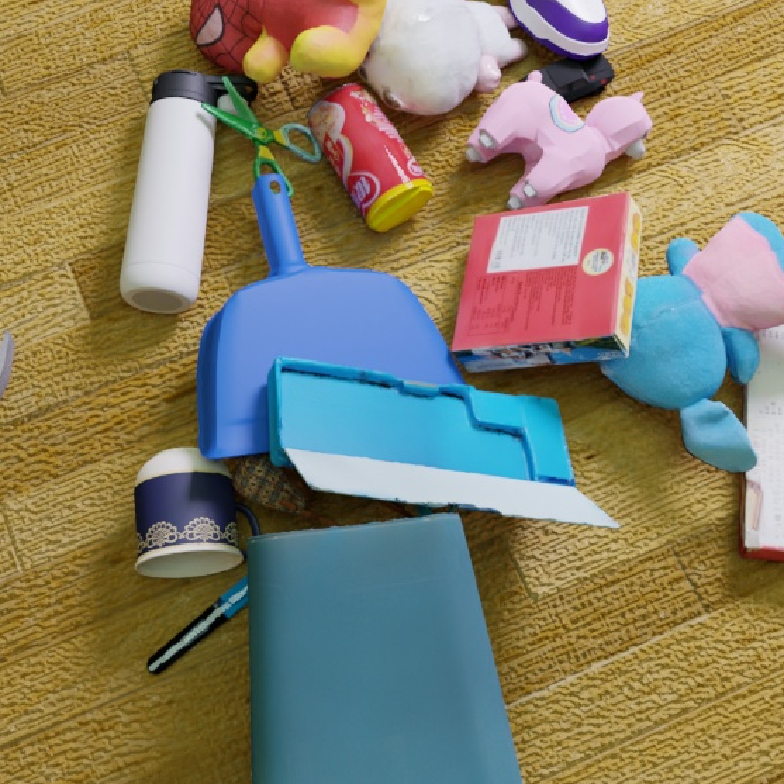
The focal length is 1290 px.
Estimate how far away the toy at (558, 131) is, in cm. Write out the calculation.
Edge pixels: (466, 156), (651, 122)
Real span across the line of sight: about 17.1 cm
Span in pixels = sqrt((651 - 466)^2 + (156 - 122)^2) = 188 px
Distance = focal length * real span / span in pixels = 1290 * 17.1 / 188 = 117.3 cm
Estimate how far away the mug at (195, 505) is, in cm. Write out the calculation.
Edge pixels: (188, 446), (188, 577)
Real span across the line of sight: about 10.6 cm
Span in pixels = 577 - 446 = 131 px
Distance = focal length * real span / span in pixels = 1290 * 10.6 / 131 = 104.4 cm
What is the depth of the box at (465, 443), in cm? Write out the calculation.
Edge pixels: (272, 458), (605, 512)
Real span across the line of sight: about 25.5 cm
Span in pixels = sqrt((605 - 272)^2 + (512 - 458)^2) = 337 px
Distance = focal length * real span / span in pixels = 1290 * 25.5 / 337 = 97.6 cm
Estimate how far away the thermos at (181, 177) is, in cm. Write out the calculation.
Edge pixels: (194, 71), (155, 313)
Real span across the line of sight: about 22.1 cm
Span in pixels = sqrt((194 - 155)^2 + (313 - 71)^2) = 245 px
Distance = focal length * real span / span in pixels = 1290 * 22.1 / 245 = 116.4 cm
